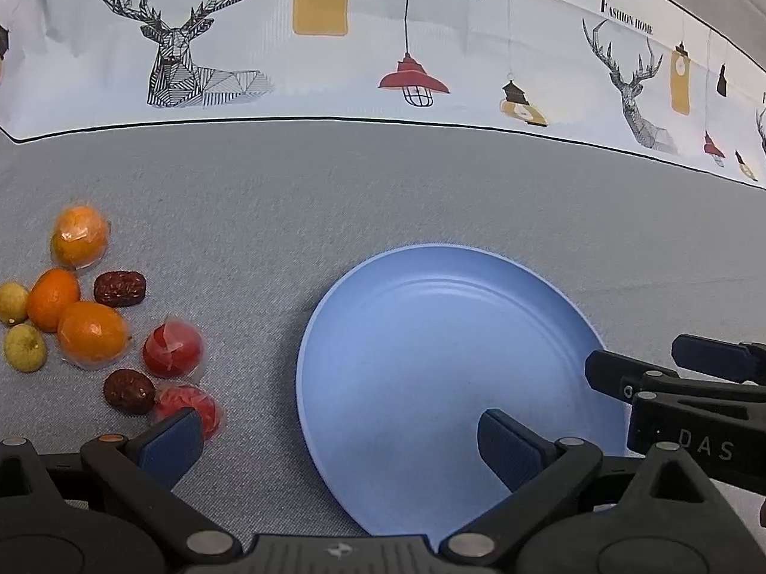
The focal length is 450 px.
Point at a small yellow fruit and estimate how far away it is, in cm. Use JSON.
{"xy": [26, 350], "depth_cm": 19.8}
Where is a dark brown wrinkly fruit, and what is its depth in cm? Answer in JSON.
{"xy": [128, 390], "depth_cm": 20.2}
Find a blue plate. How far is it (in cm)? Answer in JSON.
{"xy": [427, 336], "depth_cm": 26.4}
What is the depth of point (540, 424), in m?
0.241
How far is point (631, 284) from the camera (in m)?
0.333
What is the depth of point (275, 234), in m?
0.299
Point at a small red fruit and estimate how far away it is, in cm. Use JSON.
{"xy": [175, 347], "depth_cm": 21.3}
